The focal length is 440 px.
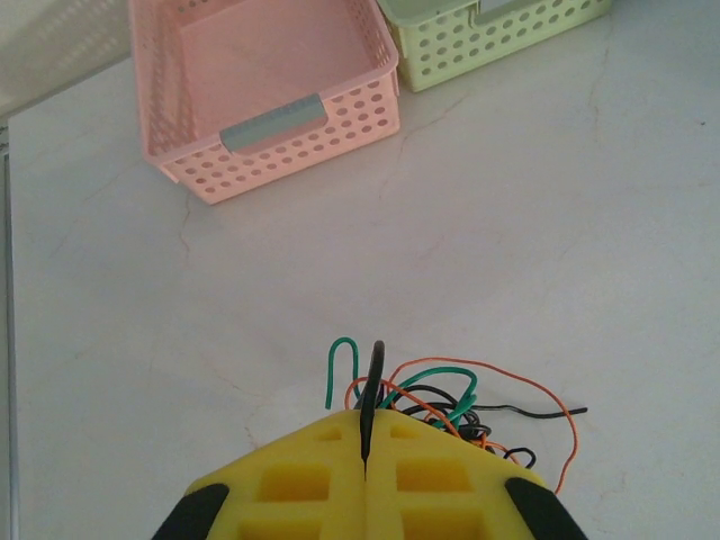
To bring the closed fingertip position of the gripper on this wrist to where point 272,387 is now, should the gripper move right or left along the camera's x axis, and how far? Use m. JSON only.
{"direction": "left", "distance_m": 0.067}

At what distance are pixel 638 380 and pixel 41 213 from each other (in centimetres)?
55.7

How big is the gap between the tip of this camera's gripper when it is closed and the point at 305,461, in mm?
24

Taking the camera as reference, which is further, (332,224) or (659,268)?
(332,224)

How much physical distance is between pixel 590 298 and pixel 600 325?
0.020 m

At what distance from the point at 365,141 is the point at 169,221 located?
19.8 centimetres

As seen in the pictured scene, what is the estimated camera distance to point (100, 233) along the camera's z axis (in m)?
0.428

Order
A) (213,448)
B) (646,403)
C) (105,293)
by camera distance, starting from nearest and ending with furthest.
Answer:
1. (646,403)
2. (213,448)
3. (105,293)

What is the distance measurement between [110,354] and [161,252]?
3.85 inches

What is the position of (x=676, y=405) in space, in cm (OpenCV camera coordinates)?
(19.5, 8.4, 26.9)

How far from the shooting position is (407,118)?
399 mm

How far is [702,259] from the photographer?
0.298 meters

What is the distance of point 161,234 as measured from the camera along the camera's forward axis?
0.411 meters

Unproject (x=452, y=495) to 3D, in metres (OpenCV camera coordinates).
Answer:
(0.013, 0.031, 0.061)

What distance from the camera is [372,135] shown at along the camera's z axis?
384 mm

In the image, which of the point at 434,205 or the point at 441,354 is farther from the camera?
the point at 434,205

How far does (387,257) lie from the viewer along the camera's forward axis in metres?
0.352

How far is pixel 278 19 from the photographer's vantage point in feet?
1.588

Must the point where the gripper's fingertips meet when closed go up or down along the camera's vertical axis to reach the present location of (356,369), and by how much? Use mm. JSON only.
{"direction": "down", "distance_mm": 37}

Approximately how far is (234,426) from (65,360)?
0.580ft

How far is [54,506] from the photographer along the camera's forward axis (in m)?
0.333

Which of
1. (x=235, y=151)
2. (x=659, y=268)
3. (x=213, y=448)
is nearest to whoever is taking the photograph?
(x=659, y=268)

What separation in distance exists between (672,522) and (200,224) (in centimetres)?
40.4

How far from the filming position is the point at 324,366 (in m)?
0.329

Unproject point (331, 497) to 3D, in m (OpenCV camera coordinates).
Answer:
(-0.004, 0.032, 0.061)

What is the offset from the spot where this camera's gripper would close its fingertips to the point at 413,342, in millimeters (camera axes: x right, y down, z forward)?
(37, 18, 227)

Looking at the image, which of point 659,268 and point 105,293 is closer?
point 659,268
